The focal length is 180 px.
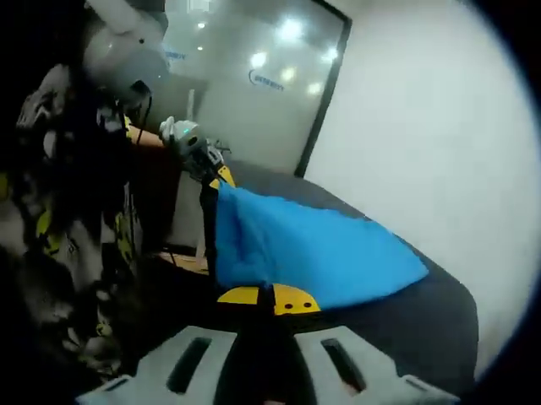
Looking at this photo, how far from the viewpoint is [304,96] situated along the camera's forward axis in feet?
3.483

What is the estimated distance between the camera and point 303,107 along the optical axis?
109.4 centimetres

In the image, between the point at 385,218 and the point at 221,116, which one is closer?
the point at 385,218

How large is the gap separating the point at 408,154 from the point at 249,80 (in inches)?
37.85

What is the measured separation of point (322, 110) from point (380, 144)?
575 millimetres

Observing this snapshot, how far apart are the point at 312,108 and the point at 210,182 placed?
1078mm

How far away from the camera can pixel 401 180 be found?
2.014 feet

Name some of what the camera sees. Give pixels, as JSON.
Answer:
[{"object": "person", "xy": [77, 211]}, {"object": "glass partition", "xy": [254, 93]}]

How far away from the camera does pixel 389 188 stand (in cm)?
66.5

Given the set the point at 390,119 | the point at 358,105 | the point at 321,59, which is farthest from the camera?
the point at 321,59

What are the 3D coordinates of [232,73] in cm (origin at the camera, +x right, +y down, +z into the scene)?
(-22.4, -77.3, 85.9)

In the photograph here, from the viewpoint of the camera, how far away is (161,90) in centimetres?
75.9

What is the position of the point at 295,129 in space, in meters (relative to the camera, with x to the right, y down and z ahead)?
(0.180, -0.499, 1.151)

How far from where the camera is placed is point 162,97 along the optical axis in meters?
0.781

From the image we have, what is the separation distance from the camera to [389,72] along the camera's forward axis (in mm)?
631

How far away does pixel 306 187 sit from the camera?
0.859 metres

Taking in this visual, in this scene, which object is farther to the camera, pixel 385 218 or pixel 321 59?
pixel 321 59

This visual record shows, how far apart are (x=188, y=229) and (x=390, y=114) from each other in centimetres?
148.8
